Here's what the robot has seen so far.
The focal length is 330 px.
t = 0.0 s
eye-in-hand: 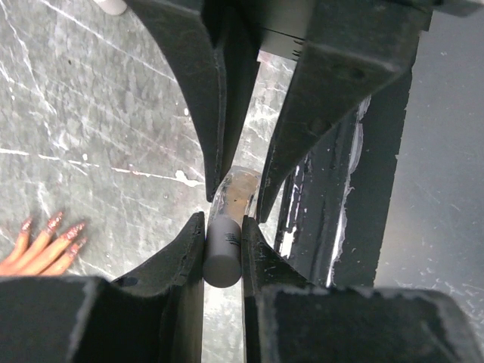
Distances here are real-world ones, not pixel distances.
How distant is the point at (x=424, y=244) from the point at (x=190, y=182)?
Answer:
about 0.294 m
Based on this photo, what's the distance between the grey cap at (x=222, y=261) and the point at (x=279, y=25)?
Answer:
about 0.082 m
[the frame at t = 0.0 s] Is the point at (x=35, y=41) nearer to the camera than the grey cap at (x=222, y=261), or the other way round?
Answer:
the grey cap at (x=222, y=261)
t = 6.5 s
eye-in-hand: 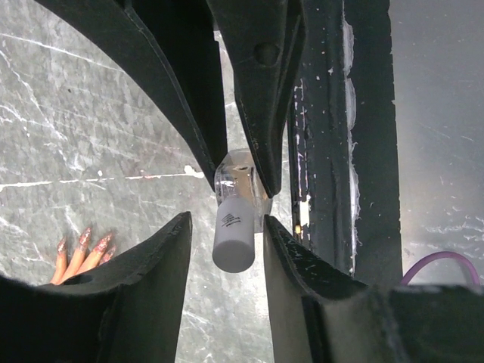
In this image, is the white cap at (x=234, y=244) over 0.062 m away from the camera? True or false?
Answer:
true
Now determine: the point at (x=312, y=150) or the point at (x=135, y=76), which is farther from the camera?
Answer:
the point at (x=312, y=150)
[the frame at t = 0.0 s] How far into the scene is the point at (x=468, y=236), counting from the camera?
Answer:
about 0.387 m
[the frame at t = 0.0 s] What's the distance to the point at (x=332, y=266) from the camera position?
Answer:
about 0.397 m
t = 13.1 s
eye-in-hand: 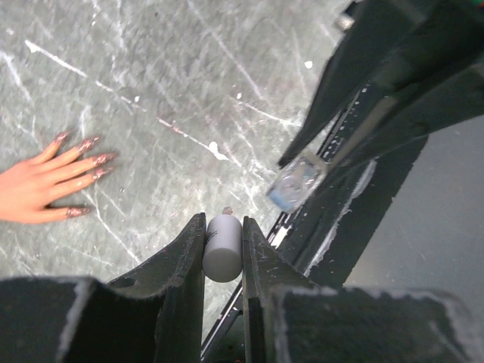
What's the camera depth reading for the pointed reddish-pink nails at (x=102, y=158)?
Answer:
about 0.440 m
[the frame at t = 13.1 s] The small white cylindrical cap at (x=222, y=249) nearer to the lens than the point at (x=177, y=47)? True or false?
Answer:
true
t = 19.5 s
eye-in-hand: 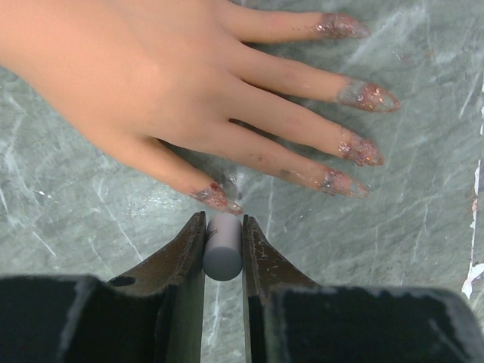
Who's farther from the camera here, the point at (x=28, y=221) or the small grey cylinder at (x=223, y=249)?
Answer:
the point at (x=28, y=221)
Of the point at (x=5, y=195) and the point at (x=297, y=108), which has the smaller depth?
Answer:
the point at (x=297, y=108)
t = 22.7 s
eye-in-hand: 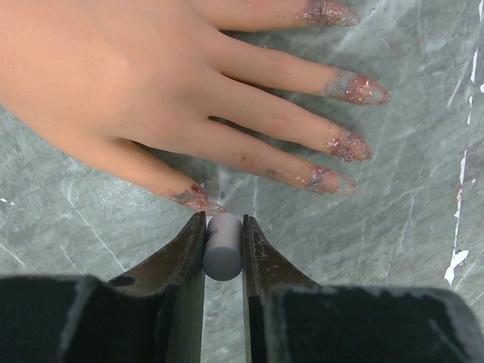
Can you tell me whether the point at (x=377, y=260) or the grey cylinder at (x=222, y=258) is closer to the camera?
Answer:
the grey cylinder at (x=222, y=258)
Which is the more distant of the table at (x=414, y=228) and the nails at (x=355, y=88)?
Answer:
the table
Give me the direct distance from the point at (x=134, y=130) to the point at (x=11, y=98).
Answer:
about 0.044 m
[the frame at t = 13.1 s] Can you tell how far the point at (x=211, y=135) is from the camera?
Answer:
about 0.457 m
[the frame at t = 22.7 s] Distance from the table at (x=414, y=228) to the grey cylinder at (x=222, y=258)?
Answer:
about 0.157 m
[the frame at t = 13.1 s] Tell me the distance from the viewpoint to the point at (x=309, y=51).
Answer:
about 0.455 m
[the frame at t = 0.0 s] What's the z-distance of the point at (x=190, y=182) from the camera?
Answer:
about 0.406 m
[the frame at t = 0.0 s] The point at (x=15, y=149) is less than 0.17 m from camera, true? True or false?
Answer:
false
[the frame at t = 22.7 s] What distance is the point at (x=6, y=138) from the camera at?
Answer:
about 0.152 m
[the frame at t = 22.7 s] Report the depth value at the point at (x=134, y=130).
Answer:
about 0.130 m
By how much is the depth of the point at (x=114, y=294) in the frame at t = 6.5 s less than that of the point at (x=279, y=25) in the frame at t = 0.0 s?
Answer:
0.040 m
